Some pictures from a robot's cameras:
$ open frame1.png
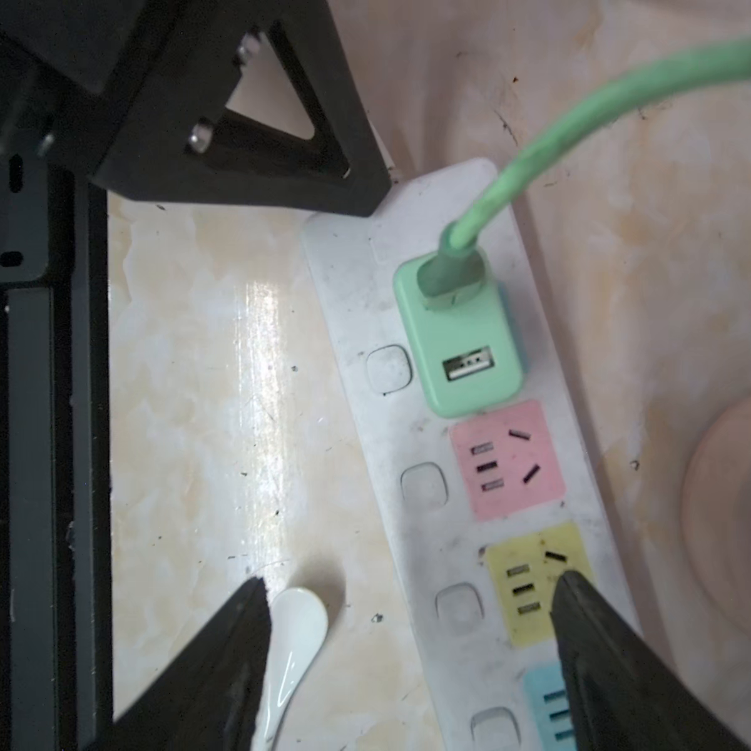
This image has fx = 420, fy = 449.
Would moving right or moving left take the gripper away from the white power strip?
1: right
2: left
2: left

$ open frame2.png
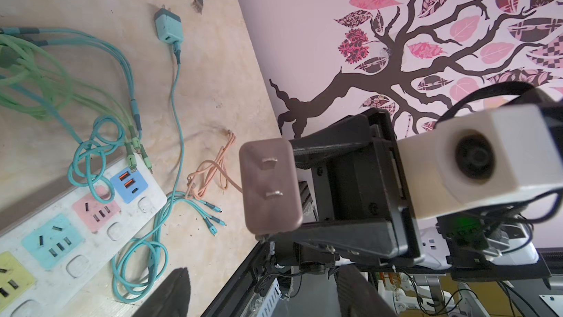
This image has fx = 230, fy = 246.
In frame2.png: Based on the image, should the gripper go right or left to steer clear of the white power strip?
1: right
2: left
1: right

